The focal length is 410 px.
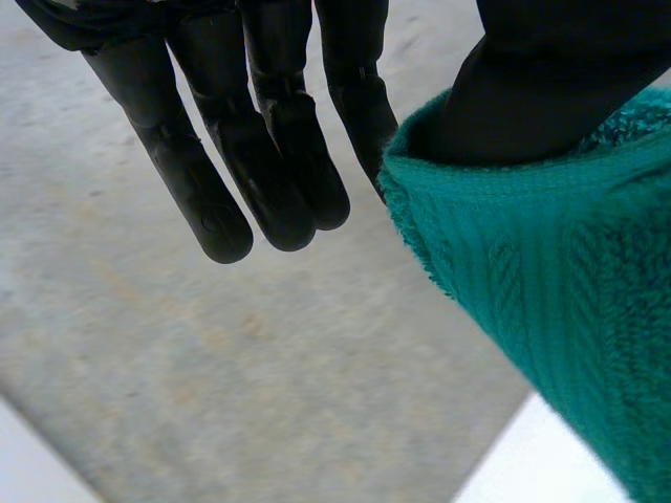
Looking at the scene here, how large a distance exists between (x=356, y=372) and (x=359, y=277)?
15.3 centimetres

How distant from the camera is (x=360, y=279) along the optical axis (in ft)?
2.23

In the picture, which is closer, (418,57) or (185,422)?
(185,422)

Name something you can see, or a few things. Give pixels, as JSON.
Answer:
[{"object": "towel", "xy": [566, 284]}]

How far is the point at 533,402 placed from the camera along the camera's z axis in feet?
2.12

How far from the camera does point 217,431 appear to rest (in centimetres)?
61.5

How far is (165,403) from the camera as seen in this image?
0.61m

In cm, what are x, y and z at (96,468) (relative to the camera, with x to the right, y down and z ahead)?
(-34.6, 31.0, 58.9)

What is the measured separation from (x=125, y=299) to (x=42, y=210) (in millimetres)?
198

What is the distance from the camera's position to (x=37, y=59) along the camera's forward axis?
697 millimetres

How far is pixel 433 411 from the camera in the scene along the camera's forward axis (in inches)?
25.63

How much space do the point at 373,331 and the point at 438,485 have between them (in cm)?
25.4

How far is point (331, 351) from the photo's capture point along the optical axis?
65.3 cm

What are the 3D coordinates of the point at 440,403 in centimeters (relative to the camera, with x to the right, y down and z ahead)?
(16.6, 23.8, 65.4)

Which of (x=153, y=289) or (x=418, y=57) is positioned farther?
(x=418, y=57)

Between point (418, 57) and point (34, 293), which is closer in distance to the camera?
point (34, 293)

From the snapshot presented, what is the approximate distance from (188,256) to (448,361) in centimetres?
45.3

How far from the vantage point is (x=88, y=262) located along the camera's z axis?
0.64 m
